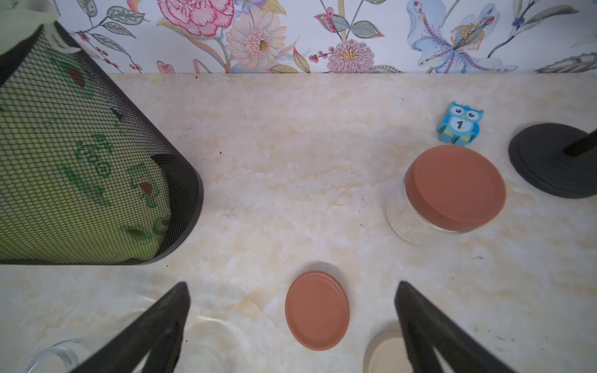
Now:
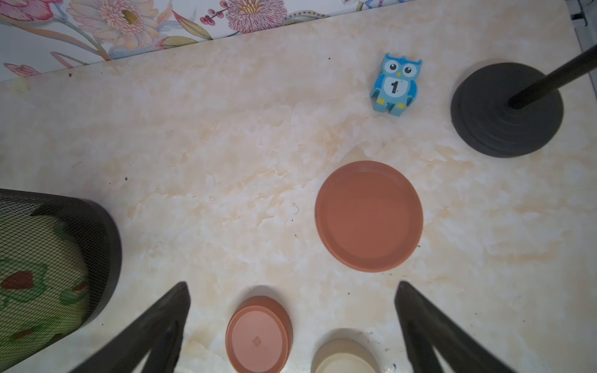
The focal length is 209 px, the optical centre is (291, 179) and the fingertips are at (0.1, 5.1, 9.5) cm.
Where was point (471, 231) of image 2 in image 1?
[534, 254]
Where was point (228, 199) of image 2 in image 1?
[304, 184]
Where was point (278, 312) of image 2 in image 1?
[340, 287]
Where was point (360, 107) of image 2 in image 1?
[427, 136]
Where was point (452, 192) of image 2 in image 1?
[513, 217]
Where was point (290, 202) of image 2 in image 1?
[359, 196]
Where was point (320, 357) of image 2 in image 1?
[374, 344]
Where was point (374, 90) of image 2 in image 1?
[441, 125]
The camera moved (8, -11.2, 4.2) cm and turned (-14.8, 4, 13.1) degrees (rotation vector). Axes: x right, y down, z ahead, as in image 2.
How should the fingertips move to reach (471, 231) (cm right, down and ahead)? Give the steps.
In image 1: (534, 254)
Lens distortion: small
Without the rotation = (534, 254) rotated by (14.8, -4, -13.1) degrees = (501, 145)
Shift in y = 145 - 231 = -86 px
Pixels from centre = 145 - 179 = -34 px
Depth = (focal length * move down - pixels from centre * move ahead) / shift = (209 * (-11.2) - (-34) * 4.2) / (-86) = (-2340.8 - (-142.8)) / (-86) = -2198 / (-86) = 25.6 cm
Right of the camera ≈ 22.1 cm
Down from the camera ≈ 6.0 cm
Offset = (right, down, depth) - fingertips = (22.1, 6.0, 25.6) - (0.1, 5.1, 9.5) = (22.0, 0.9, 16.1) cm
Is that point where the fingertips would close? no
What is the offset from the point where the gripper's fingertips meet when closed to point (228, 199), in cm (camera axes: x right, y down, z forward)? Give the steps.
In image 1: (304, 184)
Lens distortion: small
Without the rotation = (304, 184) rotated by (14.8, -4, -13.1) degrees = (284, 128)
Shift in y = 128 - 199 = -71 px
Pixels from centre = 128 - 179 = -51 px
Depth = (focal length * move down - pixels from centre * move ahead) / shift = (209 * (-11.2) - (-51) * 4.2) / (-71) = (-2340.8 - (-214.2)) / (-71) = -2126.6 / (-71) = 30.0 cm
Right of the camera = (x - centre x) * depth / focal length = (228 - 291) * 30.0 / 209 = -9.0 cm
Down from the camera = (y - centre y) * depth / focal length = (199 - 179) * 30.0 / 209 = 2.9 cm
Offset = (right, down, depth) - fingertips = (-9.0, 2.9, 30.0) - (0.1, 5.1, 9.5) = (-9.1, -2.2, 20.5) cm
Is that point where the fingertips would close? no
